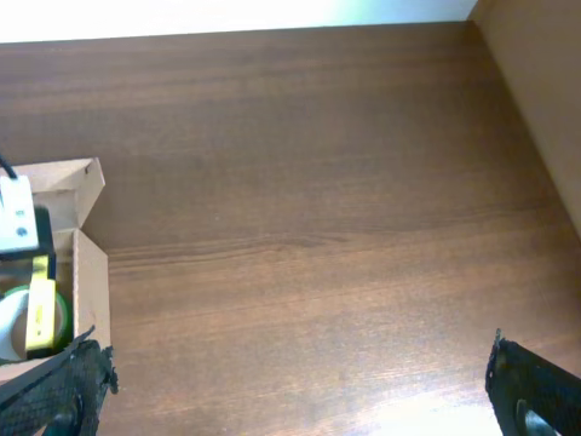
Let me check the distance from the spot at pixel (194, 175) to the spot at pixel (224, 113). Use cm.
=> Just about 12.1 cm.
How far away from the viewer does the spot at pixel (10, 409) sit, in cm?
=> 6.5 cm, roughly.
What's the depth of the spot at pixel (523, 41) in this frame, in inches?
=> It's 26.5 in away.
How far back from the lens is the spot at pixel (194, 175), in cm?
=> That's 58.5 cm.
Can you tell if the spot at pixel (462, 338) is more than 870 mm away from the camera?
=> No
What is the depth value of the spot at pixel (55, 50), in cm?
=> Its depth is about 65.1 cm.
